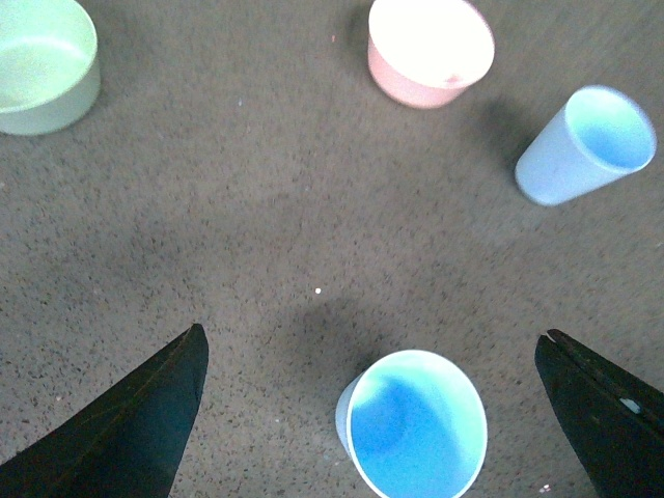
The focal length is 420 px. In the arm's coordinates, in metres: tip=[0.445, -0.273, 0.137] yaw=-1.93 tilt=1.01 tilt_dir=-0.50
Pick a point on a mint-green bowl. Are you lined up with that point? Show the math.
Mint-green bowl: at (49, 64)
Spot straight below the gripper: (273, 417)
Offset right in the picture ≈ -0.203 m
Offset up in the picture ≈ 0.257 m
Picture right, in the arm's axes = (cos(yaw), sin(yaw)) = (cos(-1.93), sin(-1.93)) = (-0.352, -0.936)
Picture up, in the arm's axes = (-sin(yaw), cos(yaw)) = (0.936, -0.352)
Move = offset right * picture right + offset up * picture up = -0.203 * (-0.352, -0.936) + 0.257 * (0.936, -0.352) = (0.312, 0.100) m
Target = tip + move = (0.445, -0.273) + (0.312, 0.100) = (0.757, -0.173) m
Distance to move = sqrt(0.312^2 + 0.100^2) = 0.328 m
Lined up (within 0.02 m)? 0.328 >= 0.02, so no
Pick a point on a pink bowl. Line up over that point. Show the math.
Pink bowl: at (432, 47)
Spot straight below the gripper: (273, 417)
Offset right in the picture ≈ 0.126 m
Offset up in the picture ≈ 0.349 m
Picture right, in the arm's axes = (cos(yaw), sin(yaw)) = (cos(-1.93), sin(-1.93)) = (-0.352, -0.936)
Picture up, in the arm's axes = (-sin(yaw), cos(yaw)) = (0.936, -0.352)
Move = offset right * picture right + offset up * picture up = 0.126 * (-0.352, -0.936) + 0.349 * (0.936, -0.352) = (0.282, -0.241) m
Target = tip + move = (0.445, -0.273) + (0.282, -0.241) = (0.727, -0.514) m
Distance to move = sqrt(0.282^2 + (-0.241)^2) = 0.371 m
Lined up to begin with (within 0.02 m)? 0.371 >= 0.02, so no
